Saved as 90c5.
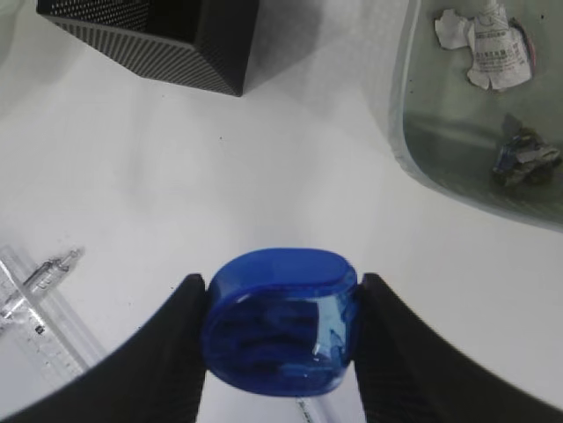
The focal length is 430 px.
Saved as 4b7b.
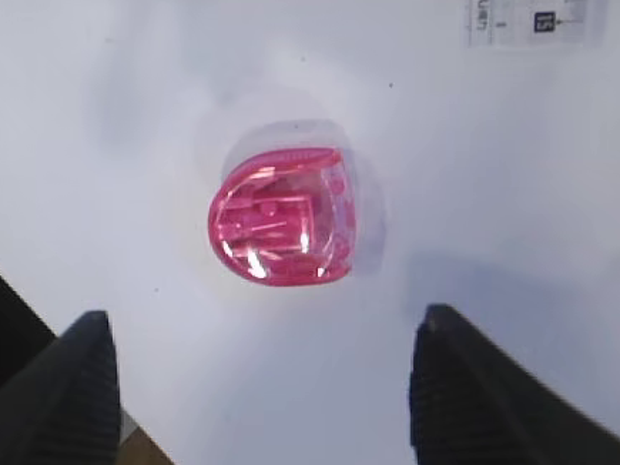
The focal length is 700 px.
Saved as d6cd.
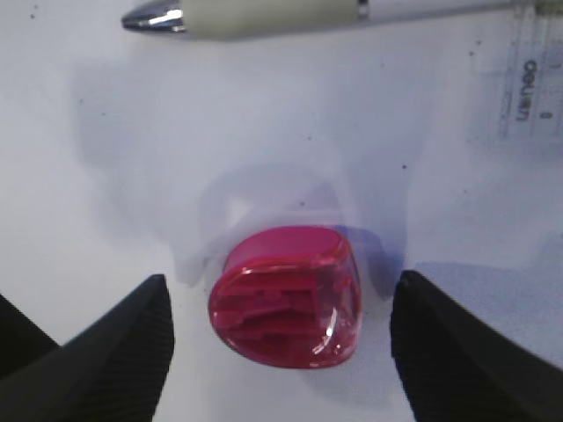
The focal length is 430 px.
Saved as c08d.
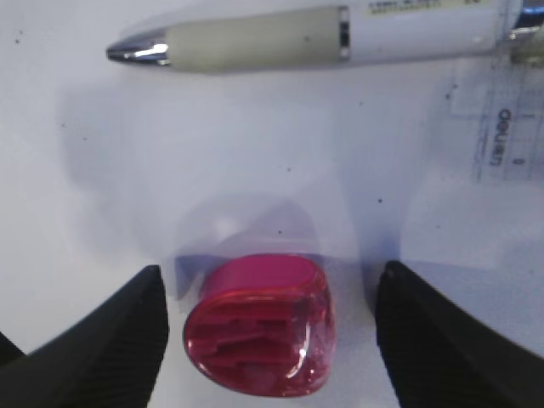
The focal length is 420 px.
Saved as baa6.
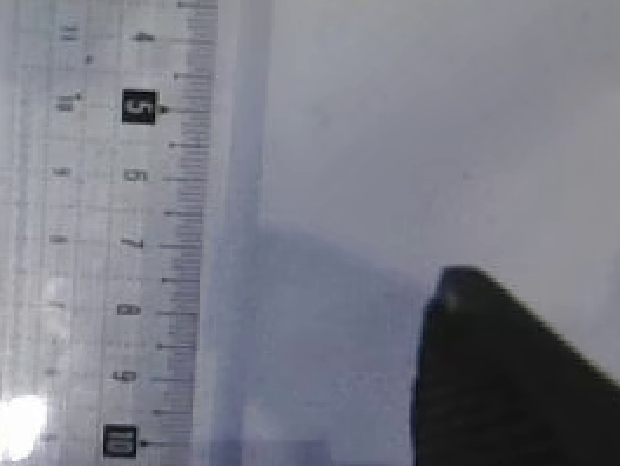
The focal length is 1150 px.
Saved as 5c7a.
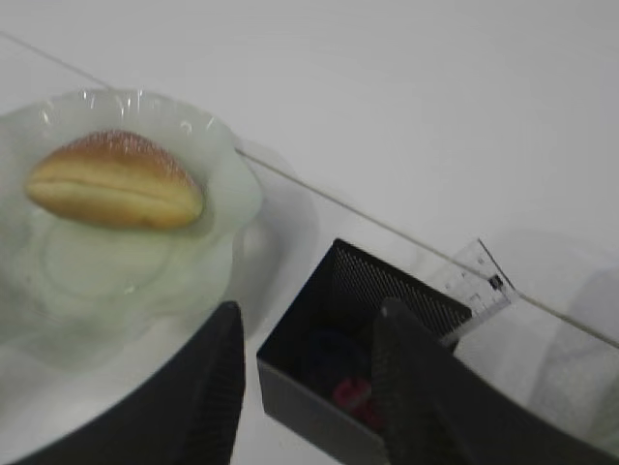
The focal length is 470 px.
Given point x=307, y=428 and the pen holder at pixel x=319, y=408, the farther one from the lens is point x=307, y=428.
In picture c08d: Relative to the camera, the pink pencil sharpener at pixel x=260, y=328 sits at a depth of 11.0 centimetres.
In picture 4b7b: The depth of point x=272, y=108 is 19.9 centimetres.
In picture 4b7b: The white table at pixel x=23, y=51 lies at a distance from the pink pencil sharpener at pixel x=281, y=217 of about 9.0 centimetres.
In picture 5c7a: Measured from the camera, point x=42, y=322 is 30.3 centimetres away.
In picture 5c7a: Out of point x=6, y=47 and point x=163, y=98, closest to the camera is point x=163, y=98.
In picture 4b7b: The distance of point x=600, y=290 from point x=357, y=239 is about 7.1 centimetres.
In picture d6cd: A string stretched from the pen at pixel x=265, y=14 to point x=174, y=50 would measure 2.7 centimetres.
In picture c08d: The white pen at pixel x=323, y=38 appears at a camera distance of 8.9 centimetres.
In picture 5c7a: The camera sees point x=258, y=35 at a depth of 49.6 centimetres.
